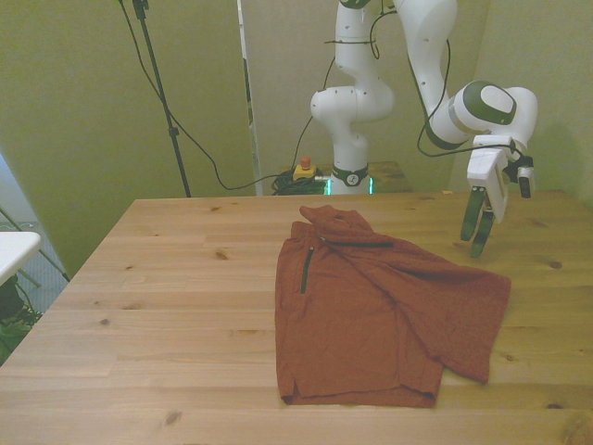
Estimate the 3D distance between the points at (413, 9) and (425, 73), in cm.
13.5
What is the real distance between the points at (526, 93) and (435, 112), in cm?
17.3
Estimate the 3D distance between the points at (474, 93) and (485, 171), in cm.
16.7
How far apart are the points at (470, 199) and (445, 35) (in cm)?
36.2
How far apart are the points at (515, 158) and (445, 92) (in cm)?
23.7
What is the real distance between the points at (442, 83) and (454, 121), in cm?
13.6
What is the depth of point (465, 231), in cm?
65.2
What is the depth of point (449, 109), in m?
0.73
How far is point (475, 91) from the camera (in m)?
0.69
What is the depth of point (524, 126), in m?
0.70
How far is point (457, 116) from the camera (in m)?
0.72
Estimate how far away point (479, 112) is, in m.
0.68
